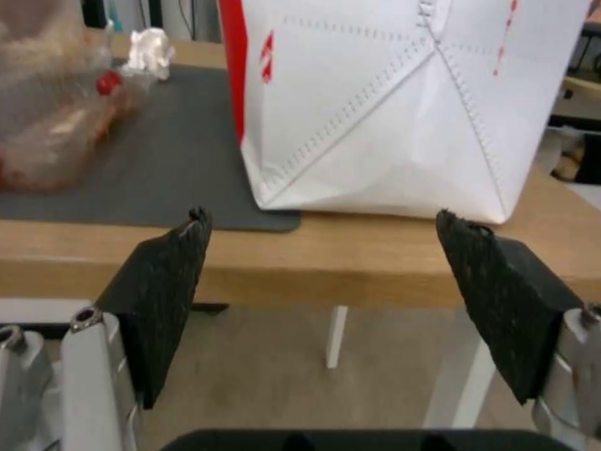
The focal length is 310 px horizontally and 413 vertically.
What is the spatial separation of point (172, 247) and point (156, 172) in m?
0.172

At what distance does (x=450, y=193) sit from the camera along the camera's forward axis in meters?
0.223

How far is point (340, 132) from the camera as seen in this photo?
0.205 metres

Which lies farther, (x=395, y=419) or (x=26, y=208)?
(x=395, y=419)

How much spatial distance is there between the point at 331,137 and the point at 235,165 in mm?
103

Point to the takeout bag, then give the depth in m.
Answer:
[405, 103], 0.198 m

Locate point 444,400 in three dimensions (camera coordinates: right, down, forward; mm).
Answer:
(171, 156, 369)

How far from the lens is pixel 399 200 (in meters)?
0.224

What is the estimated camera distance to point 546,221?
0.267 m

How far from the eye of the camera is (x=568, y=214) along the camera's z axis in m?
0.281

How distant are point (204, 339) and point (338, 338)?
0.487 m

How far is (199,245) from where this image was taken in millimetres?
121

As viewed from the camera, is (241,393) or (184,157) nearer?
(184,157)

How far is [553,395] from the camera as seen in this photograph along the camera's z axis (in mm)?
82

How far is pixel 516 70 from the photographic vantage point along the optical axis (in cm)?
19.7

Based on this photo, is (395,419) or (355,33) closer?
(355,33)

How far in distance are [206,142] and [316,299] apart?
17.5cm

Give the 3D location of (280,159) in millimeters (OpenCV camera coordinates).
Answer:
(-14, -33, 212)
